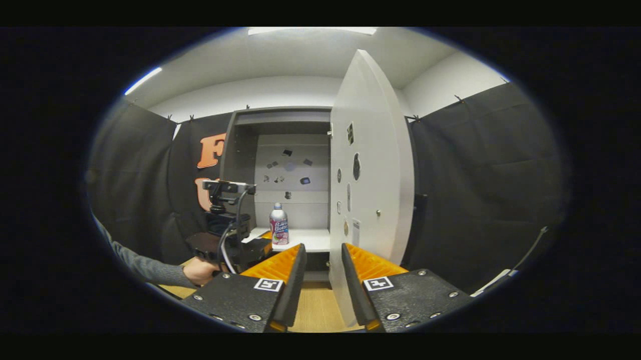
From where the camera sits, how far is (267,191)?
0.743 metres

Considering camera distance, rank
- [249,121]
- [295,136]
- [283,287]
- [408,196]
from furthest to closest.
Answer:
[295,136] → [249,121] → [408,196] → [283,287]

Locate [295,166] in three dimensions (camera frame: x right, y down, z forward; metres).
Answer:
(-0.128, -0.146, 0.757)

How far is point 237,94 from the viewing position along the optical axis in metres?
0.891

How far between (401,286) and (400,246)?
0.063 meters

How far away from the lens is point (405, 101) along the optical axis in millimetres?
1129

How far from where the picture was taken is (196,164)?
82.0 centimetres

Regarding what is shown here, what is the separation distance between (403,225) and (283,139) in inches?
29.80

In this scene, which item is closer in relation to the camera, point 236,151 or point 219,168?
point 236,151

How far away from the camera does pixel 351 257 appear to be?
121 mm

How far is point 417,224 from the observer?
0.949 meters

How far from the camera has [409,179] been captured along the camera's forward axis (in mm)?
112

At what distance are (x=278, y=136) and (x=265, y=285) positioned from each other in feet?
2.603

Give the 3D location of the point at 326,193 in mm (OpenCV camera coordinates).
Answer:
(31, 10, 796)

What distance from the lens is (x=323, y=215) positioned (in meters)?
0.802

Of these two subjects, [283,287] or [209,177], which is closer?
[283,287]

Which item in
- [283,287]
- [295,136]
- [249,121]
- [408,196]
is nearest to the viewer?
[283,287]

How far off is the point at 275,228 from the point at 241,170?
1.042 ft

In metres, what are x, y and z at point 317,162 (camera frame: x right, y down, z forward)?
(-0.019, -0.171, 0.773)

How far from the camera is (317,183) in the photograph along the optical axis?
784mm

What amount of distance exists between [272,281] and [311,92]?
141.0 centimetres

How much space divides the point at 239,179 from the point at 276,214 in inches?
9.26
